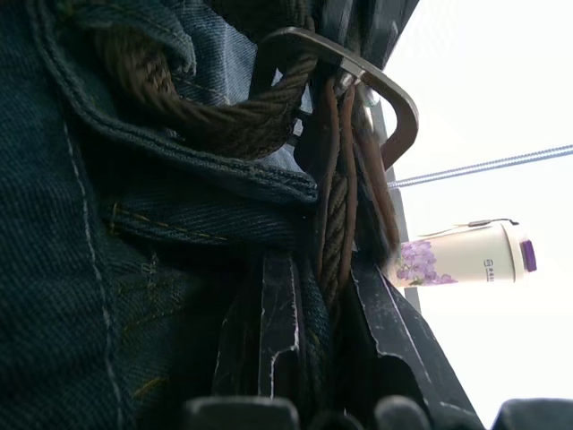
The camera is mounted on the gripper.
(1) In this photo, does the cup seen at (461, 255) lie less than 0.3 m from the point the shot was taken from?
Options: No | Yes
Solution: No
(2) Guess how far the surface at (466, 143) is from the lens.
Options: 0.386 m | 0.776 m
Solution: 0.776 m
